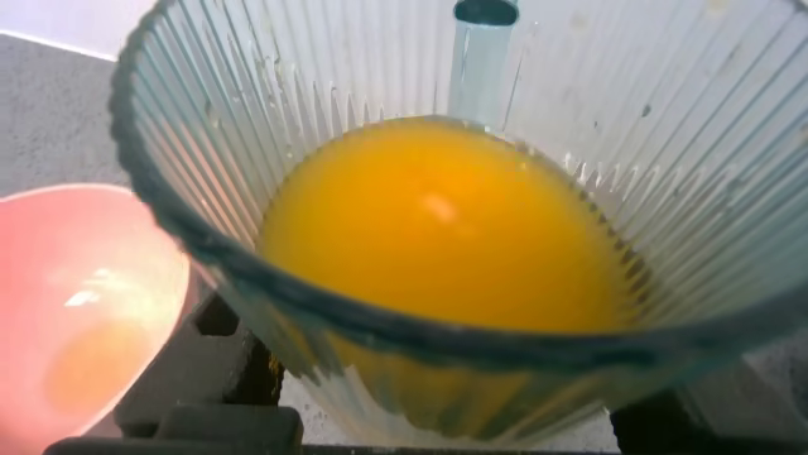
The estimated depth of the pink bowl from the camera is 0.241 m.
